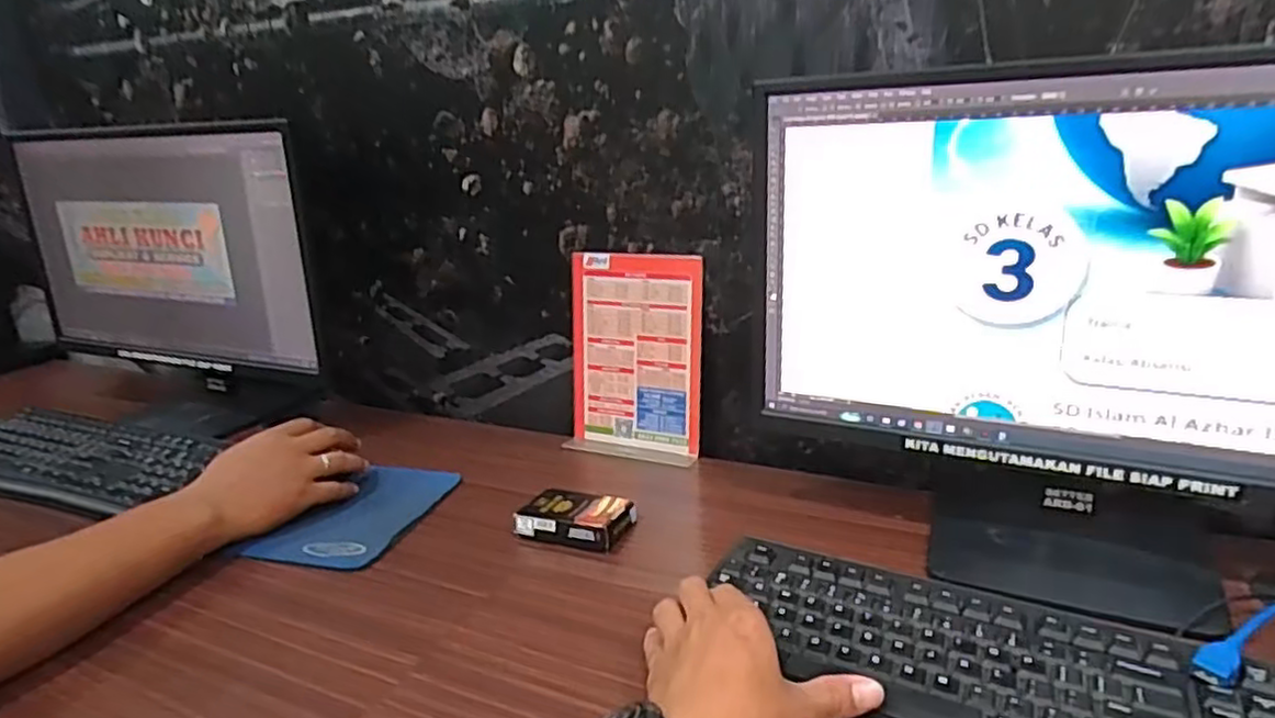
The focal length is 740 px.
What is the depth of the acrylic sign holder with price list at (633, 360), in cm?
79.3
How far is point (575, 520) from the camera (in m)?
0.637
